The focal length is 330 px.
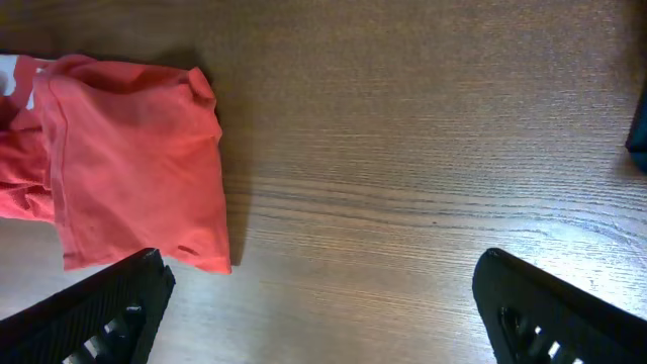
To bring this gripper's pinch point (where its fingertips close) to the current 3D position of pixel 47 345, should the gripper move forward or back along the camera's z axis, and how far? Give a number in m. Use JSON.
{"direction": "back", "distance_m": 0.038}

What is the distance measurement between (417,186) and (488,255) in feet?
0.514

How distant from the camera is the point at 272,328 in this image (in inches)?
12.81

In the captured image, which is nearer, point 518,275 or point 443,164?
point 518,275

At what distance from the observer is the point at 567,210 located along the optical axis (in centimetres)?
21.8

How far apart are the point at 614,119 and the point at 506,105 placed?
60 millimetres

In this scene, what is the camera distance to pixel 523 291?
0.074 metres

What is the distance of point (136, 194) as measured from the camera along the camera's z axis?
0.861 ft

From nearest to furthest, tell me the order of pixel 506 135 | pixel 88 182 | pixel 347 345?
1. pixel 506 135
2. pixel 88 182
3. pixel 347 345

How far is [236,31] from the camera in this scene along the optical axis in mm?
248

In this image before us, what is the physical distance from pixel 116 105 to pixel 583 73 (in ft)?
1.040

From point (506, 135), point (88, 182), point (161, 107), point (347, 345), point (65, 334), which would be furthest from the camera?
point (347, 345)

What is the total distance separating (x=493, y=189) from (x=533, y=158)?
31mm

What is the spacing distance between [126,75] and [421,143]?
23.9 centimetres

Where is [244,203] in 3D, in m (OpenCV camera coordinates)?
(-0.068, 0.020, 0.291)

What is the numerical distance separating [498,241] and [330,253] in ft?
0.427

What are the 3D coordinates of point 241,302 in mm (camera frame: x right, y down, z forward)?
(-79, 122, 327)

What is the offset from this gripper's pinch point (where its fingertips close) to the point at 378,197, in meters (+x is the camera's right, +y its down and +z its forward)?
(0.045, -0.022, 0.159)

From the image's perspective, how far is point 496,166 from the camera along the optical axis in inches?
8.77

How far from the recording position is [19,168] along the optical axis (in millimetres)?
306

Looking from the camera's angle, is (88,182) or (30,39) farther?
(30,39)

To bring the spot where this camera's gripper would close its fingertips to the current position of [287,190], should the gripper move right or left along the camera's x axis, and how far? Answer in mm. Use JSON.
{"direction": "left", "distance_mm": 27}

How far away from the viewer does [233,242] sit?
308mm

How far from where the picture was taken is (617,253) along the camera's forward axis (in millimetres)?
217

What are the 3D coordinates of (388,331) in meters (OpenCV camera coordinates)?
(0.060, 0.132, 0.287)

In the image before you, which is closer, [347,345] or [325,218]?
[325,218]

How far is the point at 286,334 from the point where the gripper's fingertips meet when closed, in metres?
0.258
